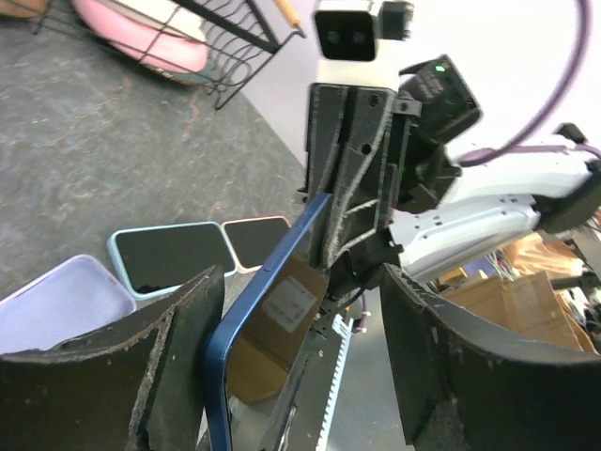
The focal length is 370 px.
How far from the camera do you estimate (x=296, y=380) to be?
46.7cm

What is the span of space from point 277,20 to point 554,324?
28.35 inches

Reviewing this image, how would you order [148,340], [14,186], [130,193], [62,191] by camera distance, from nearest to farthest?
[148,340] → [14,186] → [62,191] → [130,193]

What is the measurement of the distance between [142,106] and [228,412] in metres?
0.50

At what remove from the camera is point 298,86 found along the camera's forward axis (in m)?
0.76

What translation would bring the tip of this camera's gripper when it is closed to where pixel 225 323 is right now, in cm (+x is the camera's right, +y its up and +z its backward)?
(-2.4, -1.3, 3.0)

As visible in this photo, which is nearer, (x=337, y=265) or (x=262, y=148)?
(x=337, y=265)

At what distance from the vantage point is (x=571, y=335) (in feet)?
1.74

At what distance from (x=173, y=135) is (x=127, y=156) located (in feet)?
0.32

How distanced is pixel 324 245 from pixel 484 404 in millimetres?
155

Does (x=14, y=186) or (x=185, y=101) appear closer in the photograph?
(x=14, y=186)

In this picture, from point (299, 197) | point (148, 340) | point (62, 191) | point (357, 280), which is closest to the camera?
point (148, 340)

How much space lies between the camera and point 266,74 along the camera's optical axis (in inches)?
30.09

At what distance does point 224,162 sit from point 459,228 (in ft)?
1.21

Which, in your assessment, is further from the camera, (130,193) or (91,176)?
(130,193)

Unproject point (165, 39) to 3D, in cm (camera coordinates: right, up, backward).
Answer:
(-19.8, 26.5, -51.7)

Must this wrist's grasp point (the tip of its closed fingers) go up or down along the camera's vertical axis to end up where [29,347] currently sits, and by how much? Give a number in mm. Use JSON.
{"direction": "down", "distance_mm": 75}

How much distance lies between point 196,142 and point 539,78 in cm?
58.8

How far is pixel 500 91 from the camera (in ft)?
2.14

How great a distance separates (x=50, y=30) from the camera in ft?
1.50

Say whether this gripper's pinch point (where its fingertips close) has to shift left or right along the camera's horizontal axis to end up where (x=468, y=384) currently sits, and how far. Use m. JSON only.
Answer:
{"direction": "right", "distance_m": 0.032}

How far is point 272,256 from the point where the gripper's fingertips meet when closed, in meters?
0.01

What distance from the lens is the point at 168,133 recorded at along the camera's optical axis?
0.53 meters

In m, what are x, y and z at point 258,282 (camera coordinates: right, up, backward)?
(-0.018, -0.021, -0.139)

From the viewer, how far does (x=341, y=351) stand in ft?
1.85

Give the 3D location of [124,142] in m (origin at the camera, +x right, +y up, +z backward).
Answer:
(-0.226, 0.106, -0.456)

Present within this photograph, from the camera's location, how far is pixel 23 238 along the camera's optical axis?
317 mm
